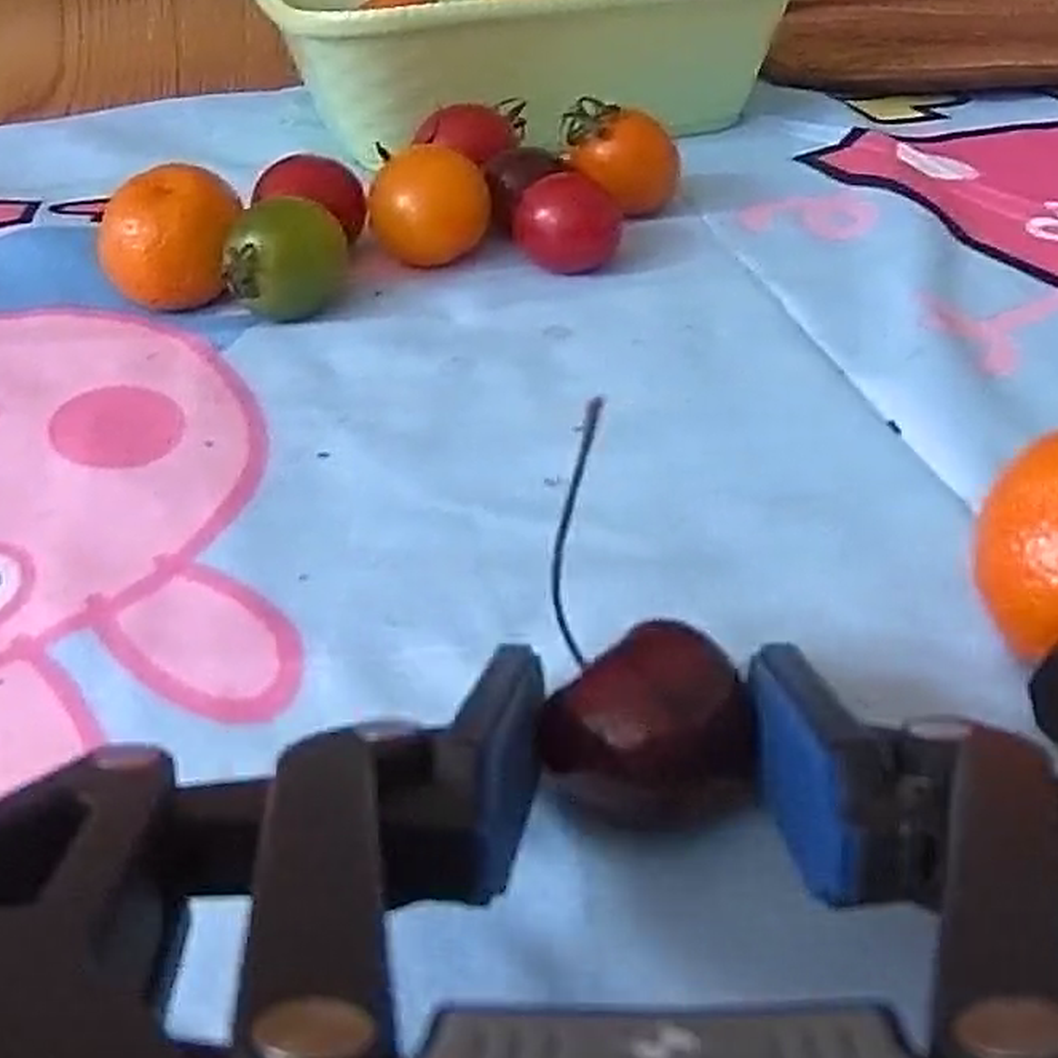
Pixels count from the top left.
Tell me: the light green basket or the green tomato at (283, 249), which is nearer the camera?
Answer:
The green tomato
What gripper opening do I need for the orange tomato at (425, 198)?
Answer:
3.0cm
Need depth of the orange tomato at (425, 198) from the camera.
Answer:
28.6cm
